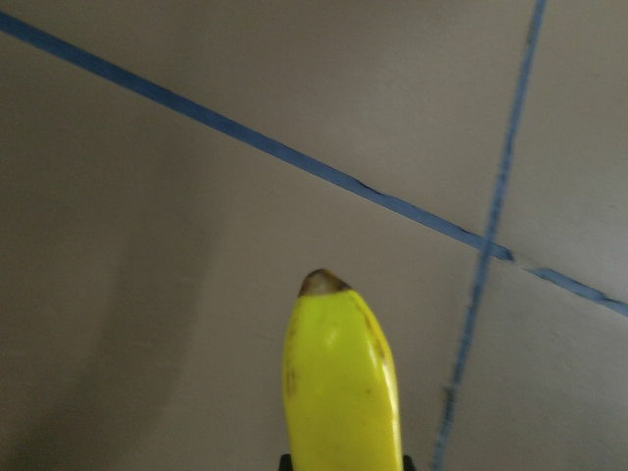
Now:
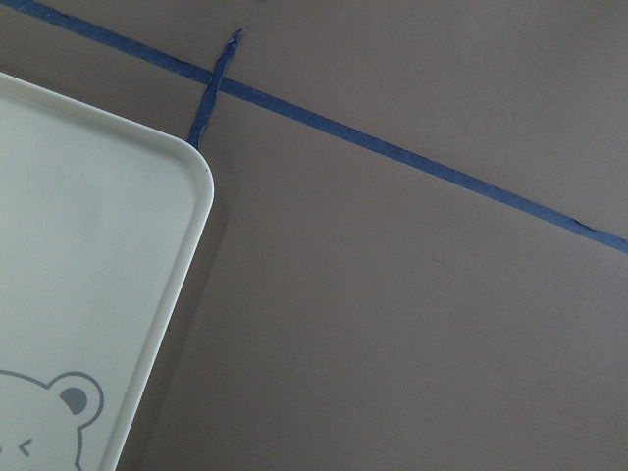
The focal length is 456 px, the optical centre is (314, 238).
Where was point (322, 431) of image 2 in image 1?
out of view
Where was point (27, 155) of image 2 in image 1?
out of view
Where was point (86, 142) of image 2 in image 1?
out of view
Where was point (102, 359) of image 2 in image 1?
out of view
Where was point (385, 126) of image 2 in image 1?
[92, 27]
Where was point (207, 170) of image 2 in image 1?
out of view
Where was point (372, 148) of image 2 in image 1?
[71, 52]
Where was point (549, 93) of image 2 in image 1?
[313, 24]
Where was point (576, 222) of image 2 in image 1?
[337, 171]
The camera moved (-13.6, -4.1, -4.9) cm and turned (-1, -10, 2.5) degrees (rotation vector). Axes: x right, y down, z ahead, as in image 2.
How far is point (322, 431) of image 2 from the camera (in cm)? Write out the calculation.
Match in image 1: out of view, so can't triangulate
Depth by eye ~ 30.9 cm
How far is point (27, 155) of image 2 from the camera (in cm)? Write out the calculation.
Match in image 1: out of view, so can't triangulate
Depth by eye ~ 27.7 cm
